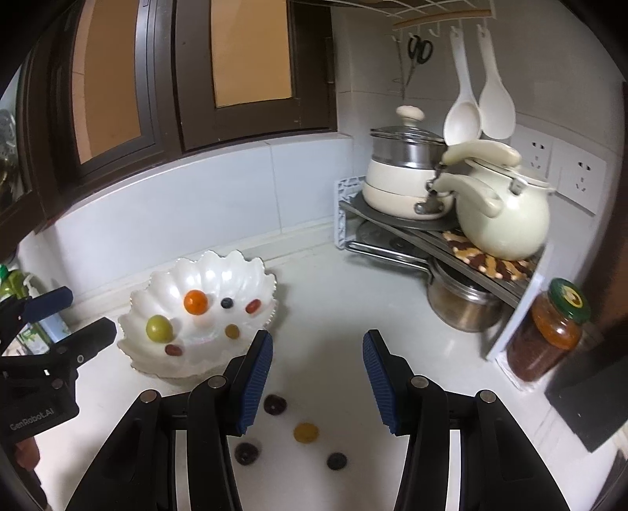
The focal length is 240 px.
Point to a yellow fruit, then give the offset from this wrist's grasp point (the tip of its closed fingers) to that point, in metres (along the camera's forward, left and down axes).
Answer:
(306, 432), offset (0.096, 0.013, 0.144)

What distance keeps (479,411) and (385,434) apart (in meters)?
0.233

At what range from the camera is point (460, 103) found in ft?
0.866

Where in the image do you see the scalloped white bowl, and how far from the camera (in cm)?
(219, 267), 44.5 cm

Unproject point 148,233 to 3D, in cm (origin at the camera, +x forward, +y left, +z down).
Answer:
(40.0, 34.1, -7.4)

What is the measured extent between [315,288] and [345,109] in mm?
405

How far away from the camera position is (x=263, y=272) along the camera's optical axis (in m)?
0.403

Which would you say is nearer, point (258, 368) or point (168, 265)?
point (258, 368)

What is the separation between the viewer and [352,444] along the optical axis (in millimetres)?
226

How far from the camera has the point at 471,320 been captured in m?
0.321

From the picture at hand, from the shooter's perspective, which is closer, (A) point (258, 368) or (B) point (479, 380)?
(A) point (258, 368)

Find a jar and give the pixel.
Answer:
(549, 334)

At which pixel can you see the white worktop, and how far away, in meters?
(333, 307), 0.414 meters

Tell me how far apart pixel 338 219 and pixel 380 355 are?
0.428m

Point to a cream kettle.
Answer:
(506,212)

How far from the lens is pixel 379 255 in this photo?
0.413m

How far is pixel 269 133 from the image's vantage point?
1.530 ft

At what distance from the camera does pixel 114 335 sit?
0.375 feet

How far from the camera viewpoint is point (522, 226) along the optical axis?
0.728ft

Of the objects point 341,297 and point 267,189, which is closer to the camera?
point 341,297

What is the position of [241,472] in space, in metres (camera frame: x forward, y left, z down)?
(0.195, 0.086, 0.232)

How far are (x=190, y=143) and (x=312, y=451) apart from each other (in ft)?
1.841

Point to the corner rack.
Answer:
(392, 232)
